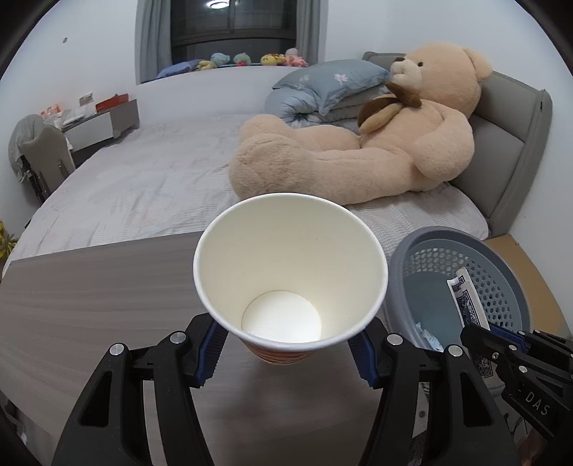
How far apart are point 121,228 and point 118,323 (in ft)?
1.19

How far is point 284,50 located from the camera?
1.47 m

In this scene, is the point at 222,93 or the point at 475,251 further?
the point at 222,93

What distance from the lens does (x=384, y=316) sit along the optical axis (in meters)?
0.21

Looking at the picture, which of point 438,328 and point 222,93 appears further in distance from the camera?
point 222,93

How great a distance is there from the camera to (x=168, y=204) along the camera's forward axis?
1.690 ft

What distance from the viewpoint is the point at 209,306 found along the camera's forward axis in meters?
0.06

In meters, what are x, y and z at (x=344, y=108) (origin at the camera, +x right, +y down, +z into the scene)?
(0.286, -0.656, 0.931)

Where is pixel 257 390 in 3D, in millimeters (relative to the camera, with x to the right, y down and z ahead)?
(-25, 127, 153)

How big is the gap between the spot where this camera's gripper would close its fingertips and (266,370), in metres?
0.09

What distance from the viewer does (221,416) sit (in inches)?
5.17

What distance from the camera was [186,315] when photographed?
0.20 metres

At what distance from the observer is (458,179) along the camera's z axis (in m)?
0.70

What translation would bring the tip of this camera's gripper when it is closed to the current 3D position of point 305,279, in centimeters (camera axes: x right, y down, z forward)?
(1.1, -1.1, -0.3)

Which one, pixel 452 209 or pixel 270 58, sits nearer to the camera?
pixel 452 209

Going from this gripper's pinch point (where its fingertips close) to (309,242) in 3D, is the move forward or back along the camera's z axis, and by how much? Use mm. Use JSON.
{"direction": "back", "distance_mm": 20}

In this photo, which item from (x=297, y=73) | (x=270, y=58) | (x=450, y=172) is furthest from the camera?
(x=270, y=58)

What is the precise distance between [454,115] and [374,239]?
71.5cm

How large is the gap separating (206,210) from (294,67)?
1.48 meters

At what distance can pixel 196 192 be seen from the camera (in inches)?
22.24

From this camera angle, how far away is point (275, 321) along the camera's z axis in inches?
4.89

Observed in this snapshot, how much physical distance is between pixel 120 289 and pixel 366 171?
53.8cm

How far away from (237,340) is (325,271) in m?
0.12

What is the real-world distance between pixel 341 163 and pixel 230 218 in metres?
0.45

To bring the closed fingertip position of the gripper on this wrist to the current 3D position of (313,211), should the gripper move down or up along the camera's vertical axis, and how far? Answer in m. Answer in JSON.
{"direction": "up", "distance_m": 0.048}

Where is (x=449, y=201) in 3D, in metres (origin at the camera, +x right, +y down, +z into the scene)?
(0.581, -0.137, 0.620)

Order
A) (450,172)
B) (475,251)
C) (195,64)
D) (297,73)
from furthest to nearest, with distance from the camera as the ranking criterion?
(195,64) > (297,73) > (450,172) > (475,251)
